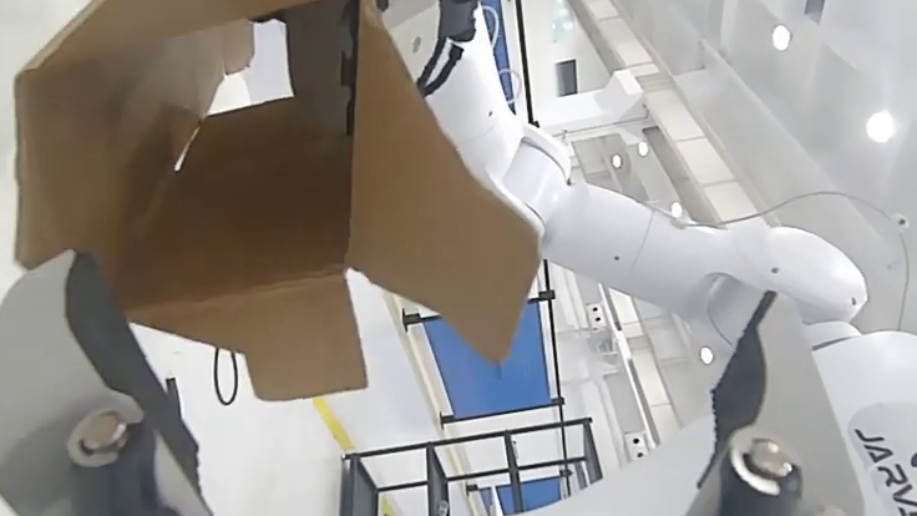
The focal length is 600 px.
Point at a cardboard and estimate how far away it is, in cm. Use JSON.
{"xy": [224, 228], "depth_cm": 19.5}
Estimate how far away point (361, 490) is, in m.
2.74
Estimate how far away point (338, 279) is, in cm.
16.9
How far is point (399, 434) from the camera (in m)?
3.76
